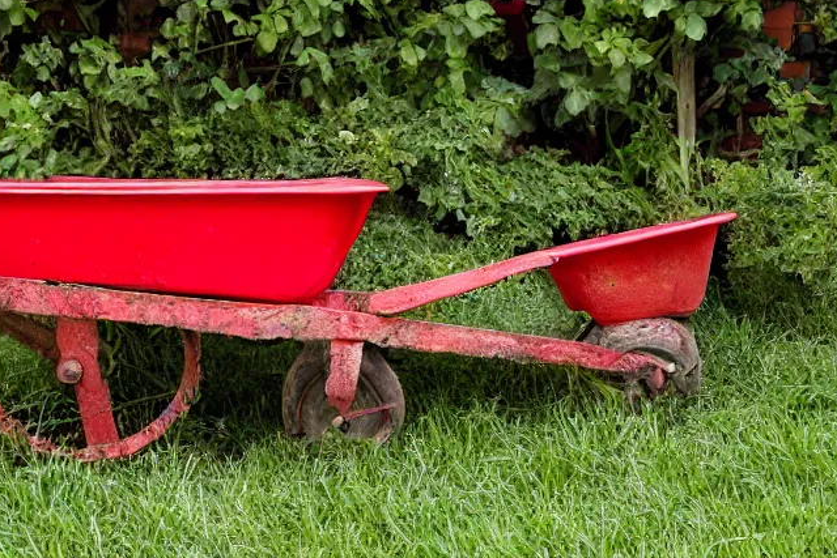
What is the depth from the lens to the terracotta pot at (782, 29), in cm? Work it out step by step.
Opposite edges: (790, 1), (782, 49)
Real size parallel to the image plane ≈ 21.3 cm
Size in the image = √((790 - 782)² + (49 - 1)²) = 49 px
Focal length ≈ 1060 px
Distance = focal length · real size / size in the image = 1060 · 21.3 / 49 = 460.8 cm
